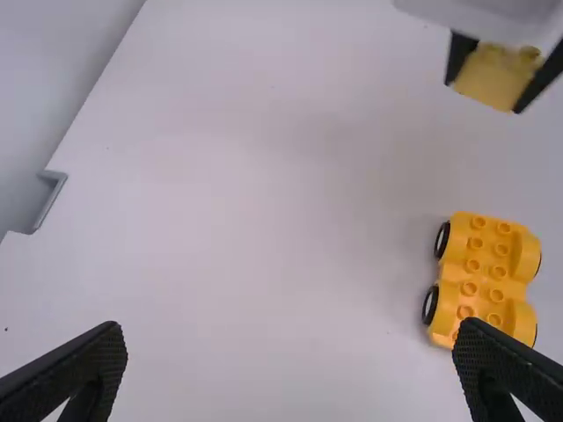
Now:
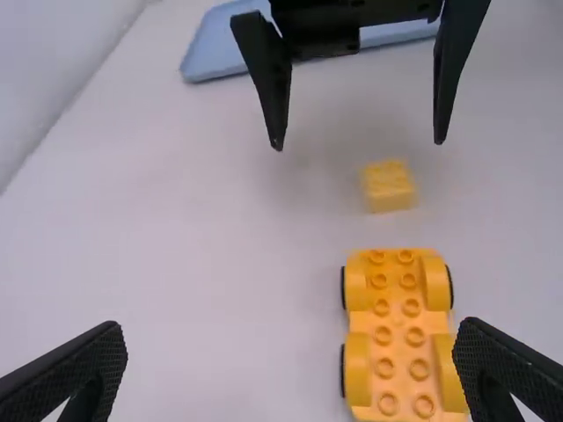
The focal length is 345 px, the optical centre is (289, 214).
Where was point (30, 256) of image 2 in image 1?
[149, 137]
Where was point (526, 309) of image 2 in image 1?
out of view
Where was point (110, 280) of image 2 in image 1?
[226, 179]
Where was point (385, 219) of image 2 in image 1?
[486, 184]
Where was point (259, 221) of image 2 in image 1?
[366, 156]
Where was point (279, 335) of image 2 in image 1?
[374, 262]
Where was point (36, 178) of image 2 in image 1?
[144, 54]
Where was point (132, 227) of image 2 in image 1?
[244, 131]
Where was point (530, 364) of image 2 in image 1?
on the gripper
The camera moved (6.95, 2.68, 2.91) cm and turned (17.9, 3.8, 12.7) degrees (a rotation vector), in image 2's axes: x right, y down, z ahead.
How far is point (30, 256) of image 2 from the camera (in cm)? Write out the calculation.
Match in image 1: (149, 137)
Lens distortion: small
With the camera's turn undone = (149, 137) rotated by (-17.9, -3.8, -12.7) degrees = (121, 281)
Disparity in x = 121 - 30 = 91 px
Pixels from centre = 121 - 289 = -168 px
Depth = (focal length * move right - pixels from centre * move ahead) / disparity = (345 * 6.95 - (-168) * 2.91) / 91 = (2397.75 - (-488.88)) / 91 = 2886.63 / 91 = 31.7 cm
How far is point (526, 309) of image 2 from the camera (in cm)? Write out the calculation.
Match in image 1: out of view, so can't triangulate
Depth by eye: about 19.5 cm
